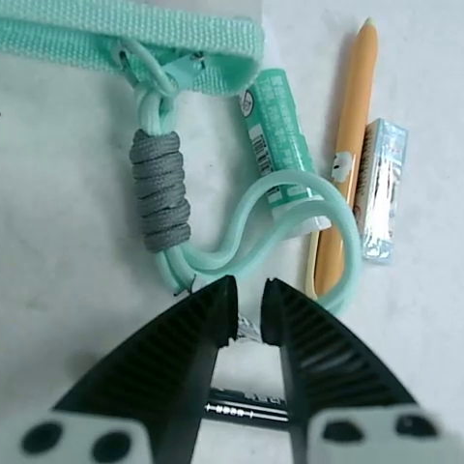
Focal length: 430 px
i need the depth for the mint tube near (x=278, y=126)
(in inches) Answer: approximately 5.9 in
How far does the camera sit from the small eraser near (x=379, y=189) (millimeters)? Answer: approximately 173 mm
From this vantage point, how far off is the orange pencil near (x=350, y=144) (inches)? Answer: approximately 6.9 in
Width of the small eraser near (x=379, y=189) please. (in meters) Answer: approximately 0.016 m
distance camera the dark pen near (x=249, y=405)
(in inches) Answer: approximately 5.4 in
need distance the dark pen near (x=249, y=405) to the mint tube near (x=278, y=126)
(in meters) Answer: approximately 0.092 m
